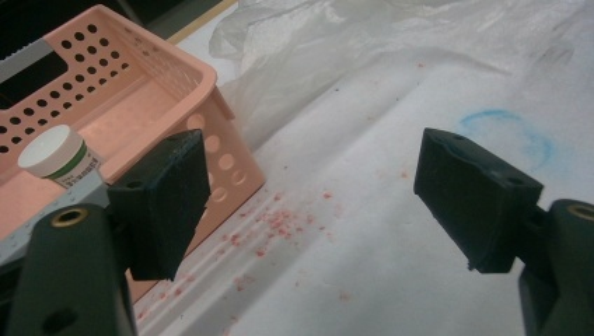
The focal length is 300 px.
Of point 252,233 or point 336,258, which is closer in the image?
point 336,258

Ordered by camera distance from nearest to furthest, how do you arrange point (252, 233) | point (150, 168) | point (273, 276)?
point (150, 168), point (273, 276), point (252, 233)

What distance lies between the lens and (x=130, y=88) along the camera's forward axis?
35.4 centimetres

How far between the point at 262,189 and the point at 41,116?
28.6 cm

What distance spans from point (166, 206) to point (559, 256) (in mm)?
88

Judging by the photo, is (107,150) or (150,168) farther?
(107,150)

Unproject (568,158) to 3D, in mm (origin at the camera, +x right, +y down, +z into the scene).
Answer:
(133, -4, 147)

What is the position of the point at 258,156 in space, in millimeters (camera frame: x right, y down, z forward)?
(-27, -8, 218)

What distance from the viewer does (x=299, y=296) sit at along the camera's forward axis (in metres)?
0.148

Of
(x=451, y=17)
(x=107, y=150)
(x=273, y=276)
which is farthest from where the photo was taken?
(x=107, y=150)

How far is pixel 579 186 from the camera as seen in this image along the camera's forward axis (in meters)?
0.138

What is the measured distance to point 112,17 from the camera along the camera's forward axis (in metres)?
0.268

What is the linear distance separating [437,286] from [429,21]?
21.6 centimetres

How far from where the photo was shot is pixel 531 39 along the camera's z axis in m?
0.202

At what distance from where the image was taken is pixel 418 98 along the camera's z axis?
0.203m

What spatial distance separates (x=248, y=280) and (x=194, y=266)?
0.126 feet

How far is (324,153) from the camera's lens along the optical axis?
200 mm

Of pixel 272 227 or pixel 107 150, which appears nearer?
pixel 272 227

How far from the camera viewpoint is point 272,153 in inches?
8.48

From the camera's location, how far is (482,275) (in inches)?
5.06

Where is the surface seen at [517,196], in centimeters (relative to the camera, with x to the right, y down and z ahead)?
(5.2, 0.7, 7.1)

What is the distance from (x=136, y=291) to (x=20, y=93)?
1.850 m

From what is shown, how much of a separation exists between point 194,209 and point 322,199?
9.6 centimetres
